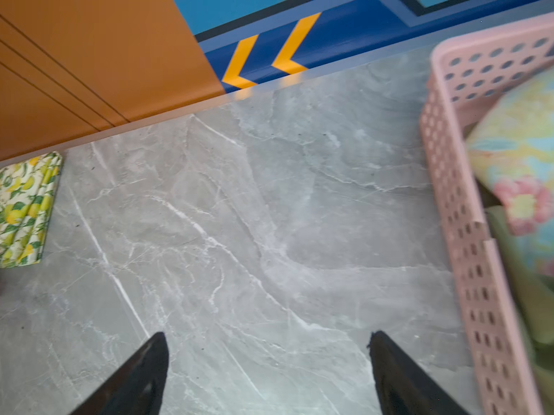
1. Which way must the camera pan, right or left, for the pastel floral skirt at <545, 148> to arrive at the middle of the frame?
right
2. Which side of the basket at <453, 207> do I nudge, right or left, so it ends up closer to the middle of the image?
right
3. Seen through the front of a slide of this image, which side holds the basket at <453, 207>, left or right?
right
